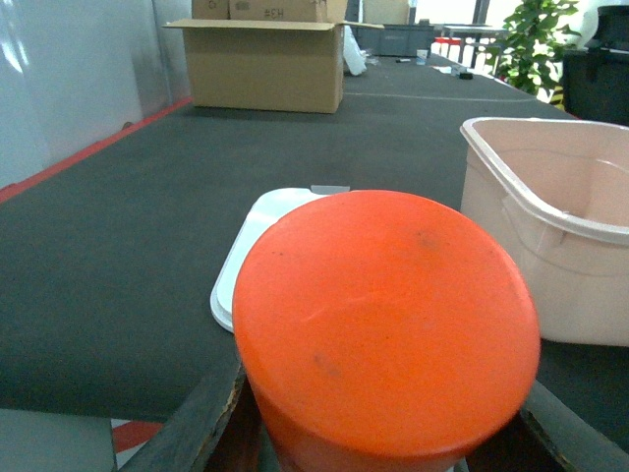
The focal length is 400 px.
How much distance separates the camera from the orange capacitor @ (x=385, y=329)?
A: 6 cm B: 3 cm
A
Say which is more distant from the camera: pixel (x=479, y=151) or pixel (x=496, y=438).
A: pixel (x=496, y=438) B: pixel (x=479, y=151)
B
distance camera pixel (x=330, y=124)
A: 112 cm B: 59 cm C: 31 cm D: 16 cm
A
